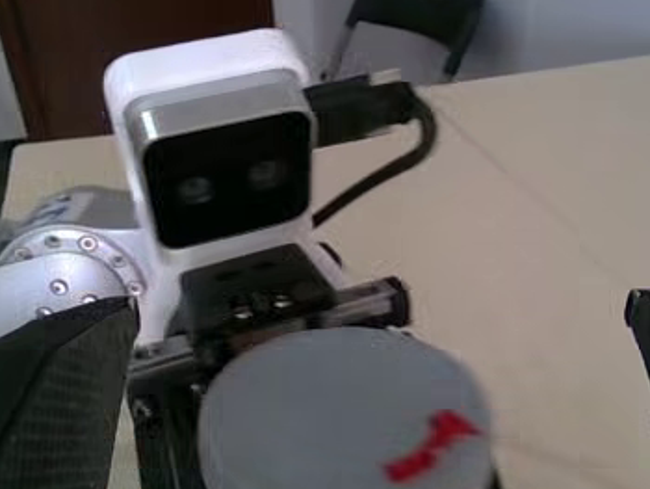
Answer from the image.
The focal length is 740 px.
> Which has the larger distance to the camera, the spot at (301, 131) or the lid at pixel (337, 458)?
the spot at (301, 131)
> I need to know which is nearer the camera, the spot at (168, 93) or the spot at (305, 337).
the spot at (305, 337)
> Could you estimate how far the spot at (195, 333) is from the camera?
17.6 cm
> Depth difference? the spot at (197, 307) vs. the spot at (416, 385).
6.3 cm
